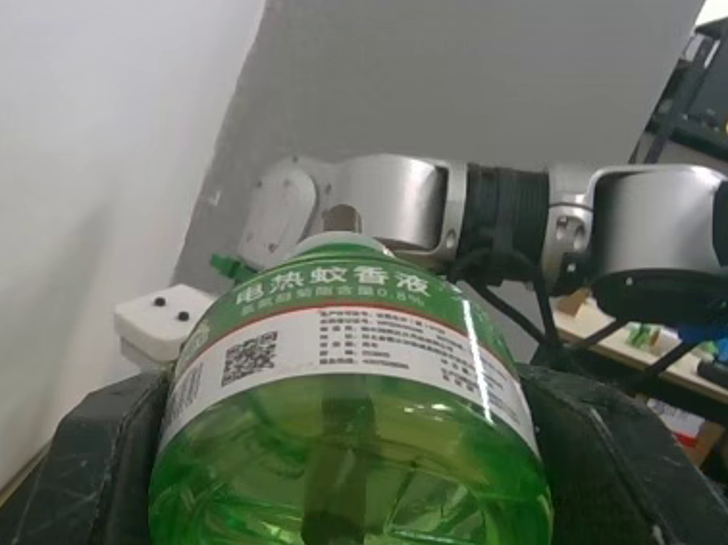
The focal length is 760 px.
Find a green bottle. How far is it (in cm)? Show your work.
Location: (347, 492)
Endpoints: (151, 492), (524, 401)
Size in the image = sqrt((524 - 151)**2 + (492 - 401)**2) = 384 px
Physical size ~ 4.0 cm
Depth = focal length * physical size / size in the image = 760 * 4.0 / 384 = 7.9 cm
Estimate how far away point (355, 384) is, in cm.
7.1
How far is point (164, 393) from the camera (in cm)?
9.1
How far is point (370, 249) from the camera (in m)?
0.099
